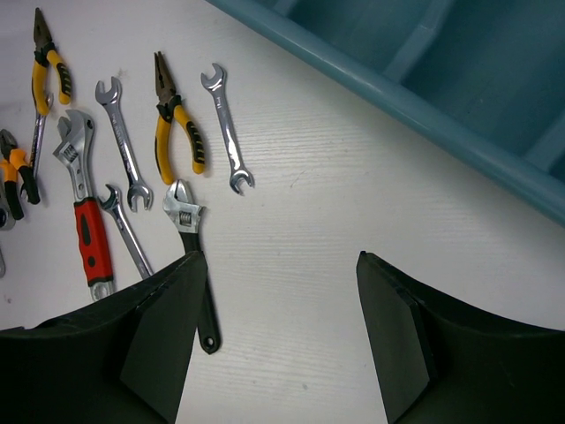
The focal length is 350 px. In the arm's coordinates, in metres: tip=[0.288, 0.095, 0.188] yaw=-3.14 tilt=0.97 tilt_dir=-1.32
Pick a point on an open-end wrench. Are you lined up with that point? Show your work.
Open-end wrench: pixel (109, 99)
Where the gripper would land, going straight down: (351, 246)
Offset right in the picture ~ -0.296 m
Offset up in the picture ~ 0.181 m
Picture right, in the arm's axes = (cos(yaw), sin(yaw)) = (cos(-3.14), sin(-3.14)) = (-1.000, -0.002)
Picture up, in the arm's axes = (-sin(yaw), cos(yaw)) = (0.002, -1.000)
Move = offset right * picture right + offset up * picture up = -0.296 * (-1.000, -0.002) + 0.181 * (0.002, -1.000) = (0.296, -0.180) m
Goal = tip + move = (0.288, 0.095) + (0.296, -0.180) = (0.584, -0.085) m
Distance to move = sqrt(0.296**2 + (-0.180)**2) = 0.346 m
Lined up (within 0.02 m)? 0.346 >= 0.02, so no
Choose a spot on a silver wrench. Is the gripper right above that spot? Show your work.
Silver wrench: pixel (214, 84)
Where the gripper would land, going straight down: (351, 246)
Offset right in the picture ~ -0.144 m
Offset up in the picture ~ 0.176 m
Picture right, in the arm's axes = (cos(yaw), sin(yaw)) = (cos(-3.14), sin(-3.14)) = (-1.000, -0.002)
Picture up, in the arm's axes = (-sin(yaw), cos(yaw)) = (0.002, -1.000)
Move = offset right * picture right + offset up * picture up = -0.144 * (-1.000, -0.002) + 0.176 * (0.002, -1.000) = (0.144, -0.176) m
Goal = tip + move = (0.288, 0.095) + (0.144, -0.176) = (0.432, -0.081) m
Distance to move = sqrt(0.144**2 + (-0.176)**2) = 0.227 m
Lined up (within 0.02 m)? 0.227 >= 0.02, so no
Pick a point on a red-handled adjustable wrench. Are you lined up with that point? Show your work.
Red-handled adjustable wrench: pixel (75, 128)
Where the gripper would land, going straight down: (351, 246)
Offset right in the picture ~ -0.340 m
Offset up in the picture ~ 0.147 m
Picture right, in the arm's axes = (cos(yaw), sin(yaw)) = (cos(-3.14), sin(-3.14)) = (-1.000, -0.002)
Picture up, in the arm's axes = (-sin(yaw), cos(yaw)) = (0.002, -1.000)
Move = offset right * picture right + offset up * picture up = -0.340 * (-1.000, -0.002) + 0.147 * (0.002, -1.000) = (0.340, -0.146) m
Goal = tip + move = (0.288, 0.095) + (0.340, -0.146) = (0.628, -0.051) m
Distance to move = sqrt(0.340**2 + (-0.146)**2) = 0.370 m
Lined up (within 0.02 m)? 0.370 >= 0.02, so no
